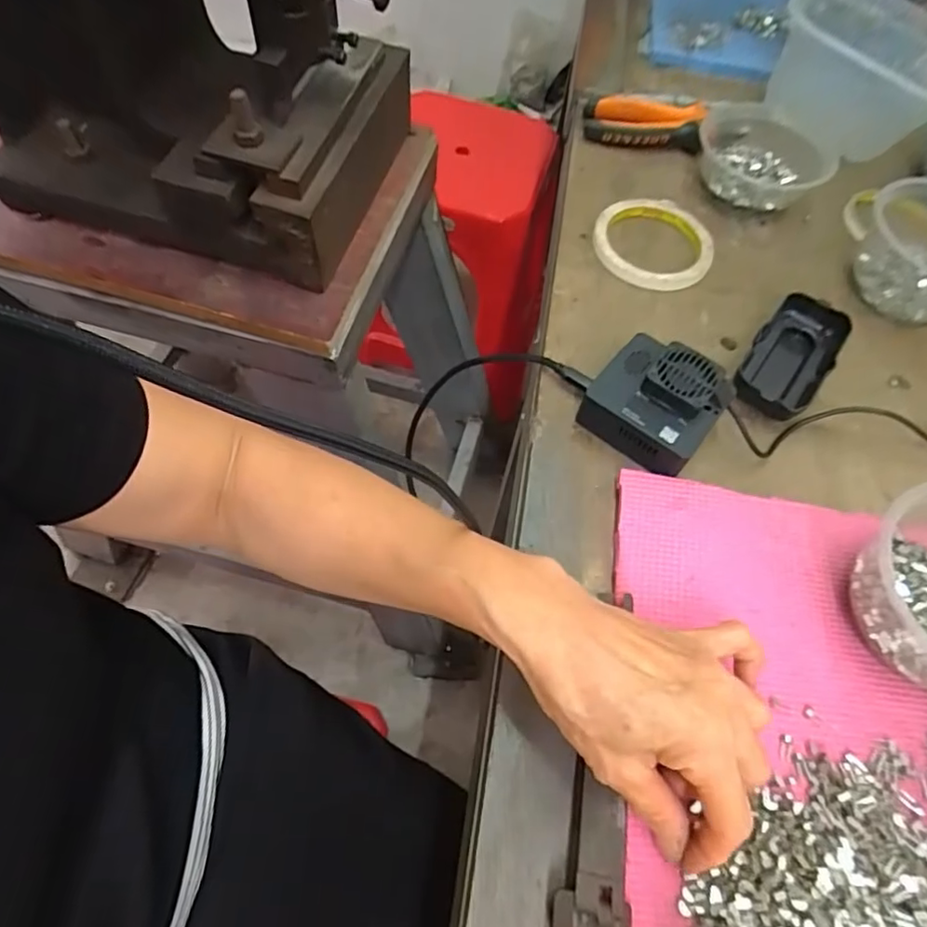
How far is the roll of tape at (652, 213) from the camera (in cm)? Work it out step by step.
Endpoints: (592, 245), (714, 245)
Real size ≈ 10.1 cm
Size in pixels = 714 - 592 = 122 px
Focal length ≈ 600 px
Distance from the camera = focal length * real size / size in pixels = 600 * 10.1 / 122 = 49.7 cm
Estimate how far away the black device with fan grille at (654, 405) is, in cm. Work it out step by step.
Endpoints: (691, 348), (618, 452)
Real size ≈ 8.3 cm
Size in pixels = sqrt((691 - 618)^2 + (452 - 348)^2) = 127 px
Distance from the camera = focal length * real size / size in pixels = 600 * 8.3 / 127 = 39.2 cm
